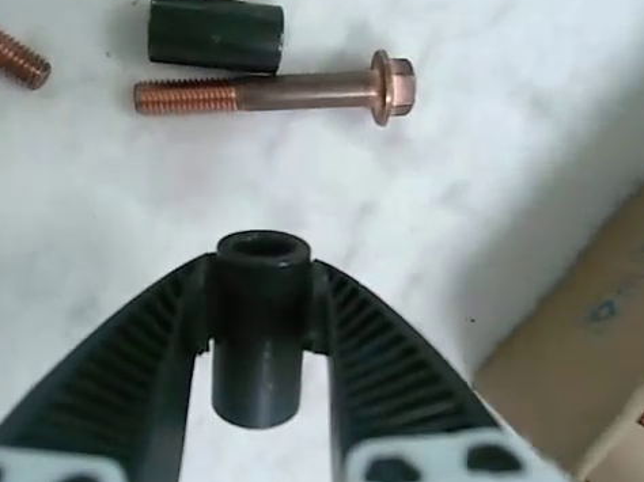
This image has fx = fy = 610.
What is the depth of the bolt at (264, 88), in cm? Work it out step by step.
True size ≈ 7.1 cm
Edges: (133, 88), (415, 88)
Apparent size = 415 − 133 = 282 px
Depth = focal length × true size / apparent size = 610 × 7.1 / 282 = 15.4 cm
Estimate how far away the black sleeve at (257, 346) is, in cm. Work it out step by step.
True size ≈ 4.1 cm
Edges: (254, 428), (262, 230)
Apparent size = √((262 − 254)² + (428 − 230)²) = 198 px
Depth = focal length × true size / apparent size = 610 × 4.1 / 198 = 12.6 cm
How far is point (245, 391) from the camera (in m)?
0.124
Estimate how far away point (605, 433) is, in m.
0.132
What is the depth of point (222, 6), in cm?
14.8
